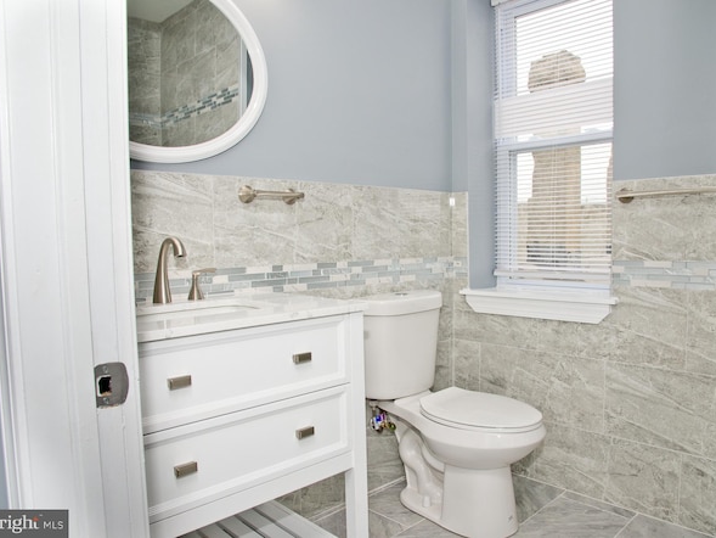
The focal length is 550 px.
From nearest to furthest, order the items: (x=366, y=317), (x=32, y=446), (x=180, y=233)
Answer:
(x=32, y=446) < (x=180, y=233) < (x=366, y=317)

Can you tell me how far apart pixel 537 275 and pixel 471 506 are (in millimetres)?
1091

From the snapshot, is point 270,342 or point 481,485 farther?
point 481,485

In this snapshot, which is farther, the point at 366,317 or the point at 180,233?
the point at 366,317

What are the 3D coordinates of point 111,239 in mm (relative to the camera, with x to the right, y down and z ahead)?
(-341, -41, 766)

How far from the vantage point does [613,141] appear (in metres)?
2.14

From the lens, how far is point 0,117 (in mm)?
674

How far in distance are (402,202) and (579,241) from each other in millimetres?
815

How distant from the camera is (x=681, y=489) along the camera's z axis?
199 centimetres

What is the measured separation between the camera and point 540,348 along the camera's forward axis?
2336 mm

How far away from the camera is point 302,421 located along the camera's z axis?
4.73ft

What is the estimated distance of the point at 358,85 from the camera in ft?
7.29

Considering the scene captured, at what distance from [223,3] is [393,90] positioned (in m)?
0.84

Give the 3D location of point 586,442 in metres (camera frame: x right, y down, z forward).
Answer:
(0.93, 0.71, 2.22)

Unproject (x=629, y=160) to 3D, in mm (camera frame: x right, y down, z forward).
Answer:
(1041, -418, 2082)

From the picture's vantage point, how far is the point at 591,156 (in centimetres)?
240

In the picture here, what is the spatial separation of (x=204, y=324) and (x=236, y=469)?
0.36 metres

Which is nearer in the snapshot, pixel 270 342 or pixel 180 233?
pixel 270 342

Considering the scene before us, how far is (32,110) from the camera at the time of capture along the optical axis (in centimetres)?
69

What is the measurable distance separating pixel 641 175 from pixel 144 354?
185 cm

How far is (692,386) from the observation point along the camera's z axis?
1946 mm

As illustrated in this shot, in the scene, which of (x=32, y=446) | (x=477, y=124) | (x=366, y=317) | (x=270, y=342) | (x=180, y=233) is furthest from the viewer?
(x=477, y=124)

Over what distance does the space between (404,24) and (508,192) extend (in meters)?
0.92
